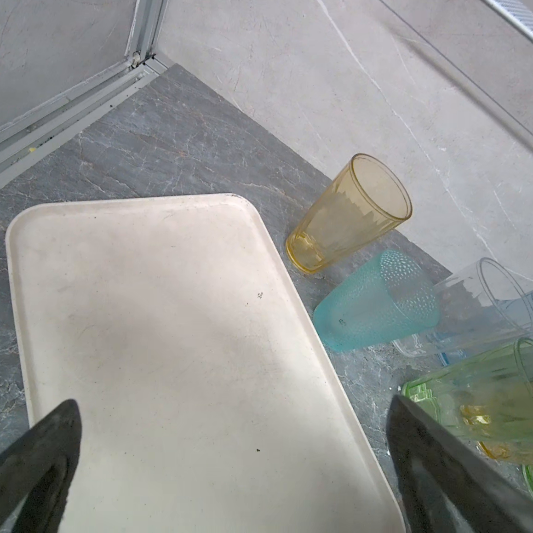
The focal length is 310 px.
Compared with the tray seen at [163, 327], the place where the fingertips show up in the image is lower.
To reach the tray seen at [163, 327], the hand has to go left.
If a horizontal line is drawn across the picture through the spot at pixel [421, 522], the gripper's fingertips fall above it.
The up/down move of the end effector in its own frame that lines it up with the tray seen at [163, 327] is 106 millimeters down.
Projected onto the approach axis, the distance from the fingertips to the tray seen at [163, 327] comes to 163 millimeters.
